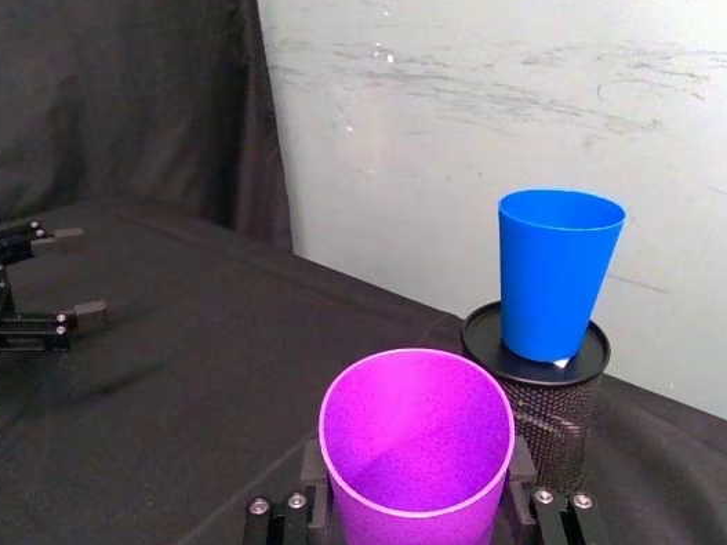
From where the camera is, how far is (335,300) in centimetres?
54.2

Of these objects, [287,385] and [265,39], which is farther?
[265,39]

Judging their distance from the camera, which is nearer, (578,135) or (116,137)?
(578,135)

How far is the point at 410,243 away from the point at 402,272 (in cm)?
6.2

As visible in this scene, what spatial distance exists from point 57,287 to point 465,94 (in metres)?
0.54

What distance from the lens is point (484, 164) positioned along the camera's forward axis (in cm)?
73.2

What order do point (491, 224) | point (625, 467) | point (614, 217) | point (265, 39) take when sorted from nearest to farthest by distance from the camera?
point (614, 217)
point (625, 467)
point (491, 224)
point (265, 39)

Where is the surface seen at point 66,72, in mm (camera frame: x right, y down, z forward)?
(-389, -263, 721)

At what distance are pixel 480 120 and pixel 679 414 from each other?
0.45m

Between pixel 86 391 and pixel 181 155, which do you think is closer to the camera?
pixel 86 391

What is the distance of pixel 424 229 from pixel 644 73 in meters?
0.38

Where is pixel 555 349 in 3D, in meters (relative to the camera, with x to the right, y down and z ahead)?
(0.103, 0.042, 0.289)

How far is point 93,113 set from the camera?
2.486 ft

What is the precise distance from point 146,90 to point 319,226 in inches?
14.48

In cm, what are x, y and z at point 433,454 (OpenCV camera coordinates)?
(2.3, 5.9, 17.4)

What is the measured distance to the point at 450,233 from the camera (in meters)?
0.82

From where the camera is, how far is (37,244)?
1.275 ft

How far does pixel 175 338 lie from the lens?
0.49 metres

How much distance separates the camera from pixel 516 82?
660 millimetres

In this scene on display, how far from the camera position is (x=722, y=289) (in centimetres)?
58.5

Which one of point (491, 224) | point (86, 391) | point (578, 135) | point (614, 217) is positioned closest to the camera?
point (614, 217)

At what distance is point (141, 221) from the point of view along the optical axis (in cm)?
73.3

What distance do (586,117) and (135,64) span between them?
60.5 cm
